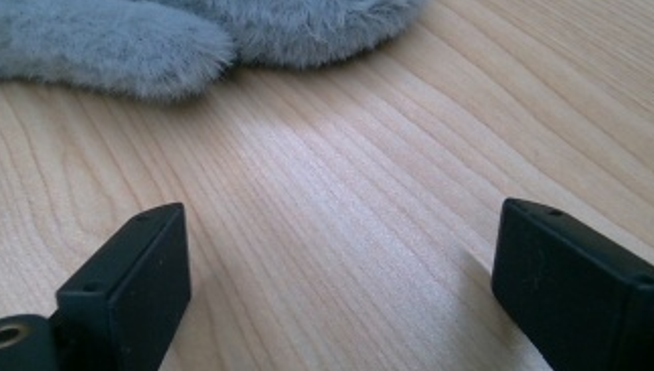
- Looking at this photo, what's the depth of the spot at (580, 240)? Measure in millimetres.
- 72 mm.
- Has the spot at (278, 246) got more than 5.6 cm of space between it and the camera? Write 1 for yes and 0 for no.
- 1
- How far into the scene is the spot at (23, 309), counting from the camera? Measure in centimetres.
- Maybe 9.8 cm.
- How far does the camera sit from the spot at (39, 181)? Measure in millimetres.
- 115 mm from the camera.
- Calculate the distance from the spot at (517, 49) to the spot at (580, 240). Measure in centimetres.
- 9.7 cm
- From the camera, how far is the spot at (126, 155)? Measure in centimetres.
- 12.1 cm, roughly.
